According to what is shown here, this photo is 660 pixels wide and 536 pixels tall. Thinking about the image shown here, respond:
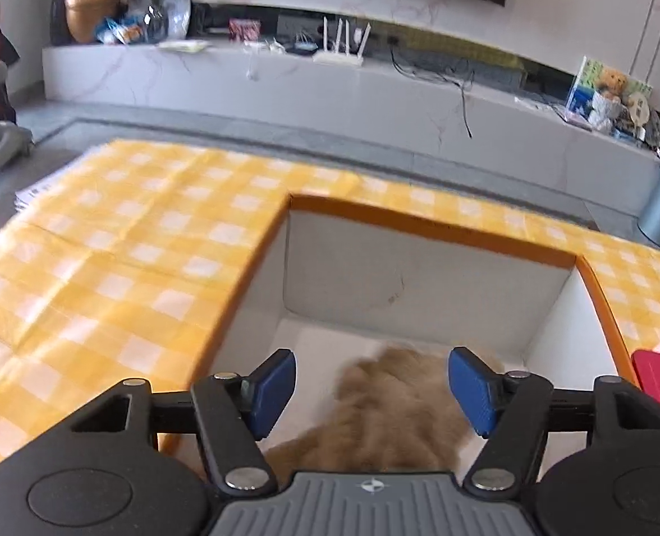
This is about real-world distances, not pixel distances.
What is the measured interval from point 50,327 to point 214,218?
196 millimetres

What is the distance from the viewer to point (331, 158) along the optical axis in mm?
1430

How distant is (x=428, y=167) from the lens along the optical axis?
148.1cm

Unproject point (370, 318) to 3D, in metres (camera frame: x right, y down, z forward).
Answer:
(0.029, 0.037, 0.304)

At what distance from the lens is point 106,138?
1407mm

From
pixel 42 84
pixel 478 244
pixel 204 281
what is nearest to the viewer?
pixel 478 244

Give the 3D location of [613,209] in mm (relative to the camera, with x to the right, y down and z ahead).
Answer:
(1205, -246, 1479)

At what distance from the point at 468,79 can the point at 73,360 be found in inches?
66.51

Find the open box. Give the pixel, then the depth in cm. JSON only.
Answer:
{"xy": [429, 231], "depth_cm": 25.6}

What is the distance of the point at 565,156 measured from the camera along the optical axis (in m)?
1.411

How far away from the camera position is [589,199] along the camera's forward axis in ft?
4.889

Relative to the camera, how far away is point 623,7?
1149 mm

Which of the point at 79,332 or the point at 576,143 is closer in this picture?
the point at 79,332

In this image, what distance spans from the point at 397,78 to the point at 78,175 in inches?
48.67

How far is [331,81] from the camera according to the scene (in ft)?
4.766

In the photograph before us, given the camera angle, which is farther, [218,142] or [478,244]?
[218,142]

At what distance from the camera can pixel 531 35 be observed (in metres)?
1.363

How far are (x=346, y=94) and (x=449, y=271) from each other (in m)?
1.369

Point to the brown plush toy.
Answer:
[398, 410]
